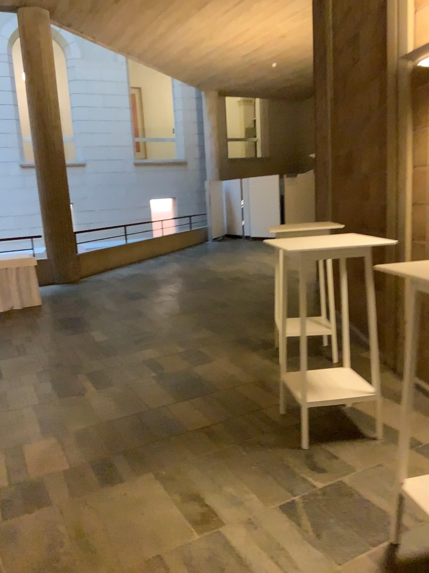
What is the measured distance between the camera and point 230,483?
8.00 ft

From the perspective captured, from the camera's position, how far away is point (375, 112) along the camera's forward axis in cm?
403

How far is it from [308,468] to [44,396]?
218cm

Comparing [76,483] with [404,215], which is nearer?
[76,483]

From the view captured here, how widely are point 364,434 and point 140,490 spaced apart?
1.34 meters

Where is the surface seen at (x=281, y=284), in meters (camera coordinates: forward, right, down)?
(3.06, 0.44, 0.03)

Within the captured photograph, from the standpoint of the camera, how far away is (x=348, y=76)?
4461mm

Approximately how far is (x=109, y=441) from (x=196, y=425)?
0.56m

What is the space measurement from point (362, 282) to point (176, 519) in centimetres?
341

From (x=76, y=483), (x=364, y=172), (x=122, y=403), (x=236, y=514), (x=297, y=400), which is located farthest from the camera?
(x=364, y=172)

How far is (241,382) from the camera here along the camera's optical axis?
3.72 metres

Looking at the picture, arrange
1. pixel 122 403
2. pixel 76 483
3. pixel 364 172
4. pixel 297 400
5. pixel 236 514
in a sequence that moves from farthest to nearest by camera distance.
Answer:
pixel 364 172 → pixel 122 403 → pixel 297 400 → pixel 76 483 → pixel 236 514

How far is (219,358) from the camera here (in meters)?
4.28

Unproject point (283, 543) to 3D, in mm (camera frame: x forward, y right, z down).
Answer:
(2004, 295, 1108)

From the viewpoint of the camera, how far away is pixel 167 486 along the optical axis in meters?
2.46

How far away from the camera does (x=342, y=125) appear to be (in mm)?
4832

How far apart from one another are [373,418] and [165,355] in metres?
2.09

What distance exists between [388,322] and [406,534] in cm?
221

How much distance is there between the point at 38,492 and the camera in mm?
2486

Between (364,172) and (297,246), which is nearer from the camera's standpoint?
(297,246)

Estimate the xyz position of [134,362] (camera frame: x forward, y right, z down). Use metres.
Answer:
(4.32, -0.72, 0.75)

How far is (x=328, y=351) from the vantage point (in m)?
4.17
